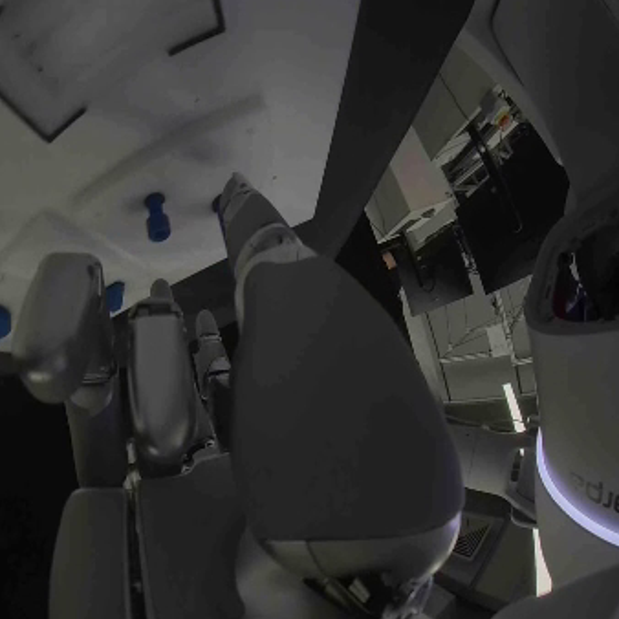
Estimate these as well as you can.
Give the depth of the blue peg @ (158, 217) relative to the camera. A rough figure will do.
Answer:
Its depth is about 11 centimeters.
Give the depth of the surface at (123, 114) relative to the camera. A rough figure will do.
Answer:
It's roughly 7 centimeters from the lens.
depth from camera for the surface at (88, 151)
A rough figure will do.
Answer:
Estimated at 7 centimeters.
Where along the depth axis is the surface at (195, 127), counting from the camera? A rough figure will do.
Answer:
Roughly 10 centimeters from the viewpoint.
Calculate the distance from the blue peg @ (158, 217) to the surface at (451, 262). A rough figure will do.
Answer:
About 175 centimeters.
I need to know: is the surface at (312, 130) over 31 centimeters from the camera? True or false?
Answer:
false
